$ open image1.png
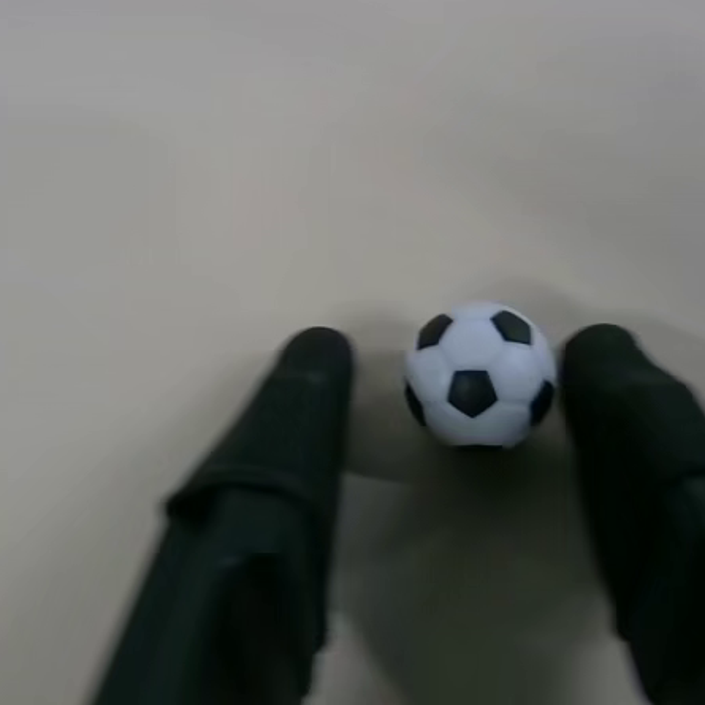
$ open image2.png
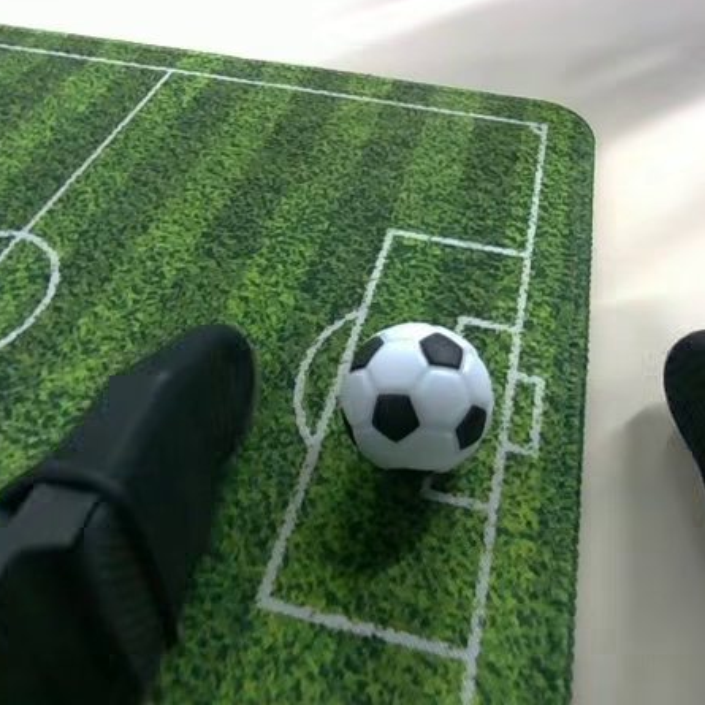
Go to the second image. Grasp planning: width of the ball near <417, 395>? That'd be about 2.2 centimetres.
